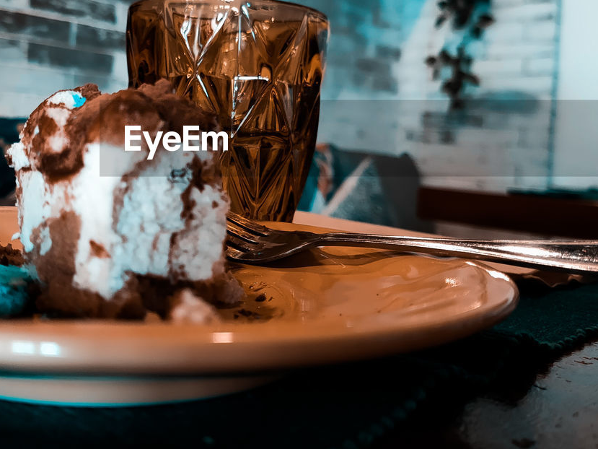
[request] Check which of the faceted glass tumbler located at (241, 84) and the slice of cake located at (120, 204) is farther from the camera. Tell me briefly.
[reply] Farther: the faceted glass tumbler
[request] how much farther is pixel (151, 18) compared to the metal fork located at (480, 250)
Answer in cm. Tell me briefly.
[reply] Close to 9.2 cm.
[request] Please verify whether the lens is less than 31 cm from pixel (194, 188). Return a boolean.
[reply] True
[request] I'd like the distance from the camera to pixel (242, 84). Answer in cm. Tell me briefly.
[reply] Estimated at 38.0 cm.
[request] Looking at this photo, what's the depth of pixel (152, 13)? Answer in cm. Tell me briefly.
[reply] It's 37.1 cm away.
